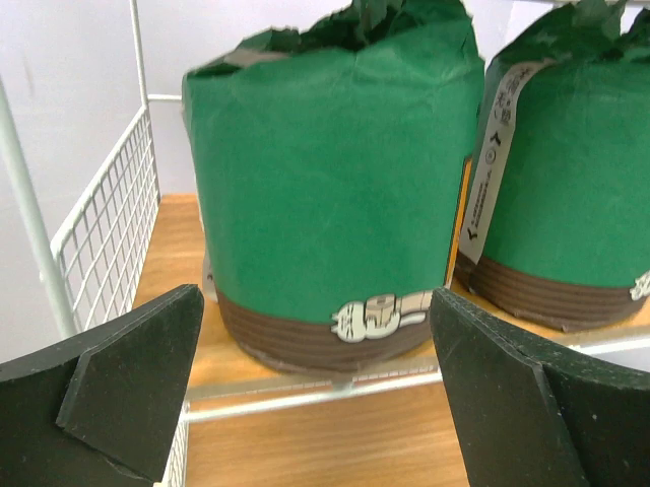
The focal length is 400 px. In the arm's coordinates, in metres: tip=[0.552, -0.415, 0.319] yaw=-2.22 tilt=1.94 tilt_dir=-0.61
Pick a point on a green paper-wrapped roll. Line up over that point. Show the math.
Green paper-wrapped roll: at (332, 131)
Spot straight below the gripper: (310, 298)
Gap right in the image ≈ 0.002 m
Gap up in the image ≈ 0.004 m
Image right, in the arm's axes = (cos(yaw), sin(yaw)) = (cos(-2.22), sin(-2.22)) = (-0.605, -0.797)
Image up, in the arm's axes = (-sin(yaw), cos(yaw)) = (0.797, -0.605)
Move = gap right * image right + gap up * image up = 0.002 * (-0.605, -0.797) + 0.004 * (0.797, -0.605) = (0.002, -0.004) m
Target = tip + move = (0.552, -0.415) + (0.002, -0.004) = (0.554, -0.419) m
Length of the move = sqrt(0.002^2 + (-0.004)^2) = 0.004 m
Lined up before moving (within 0.02 m)? 0.004 < 0.02, so yes
